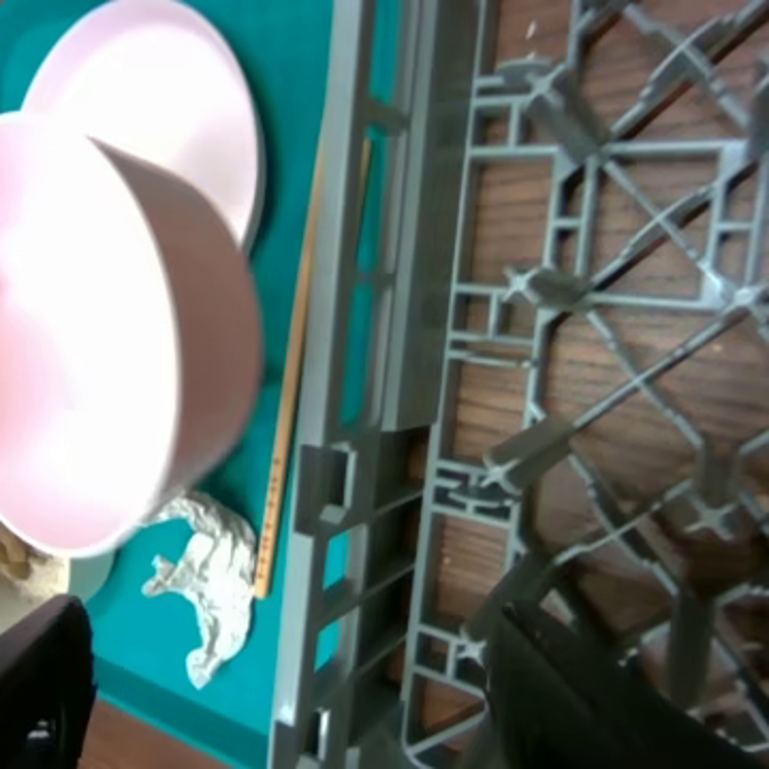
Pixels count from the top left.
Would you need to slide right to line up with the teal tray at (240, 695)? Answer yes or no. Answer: no
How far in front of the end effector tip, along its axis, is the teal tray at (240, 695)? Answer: 19.0 cm
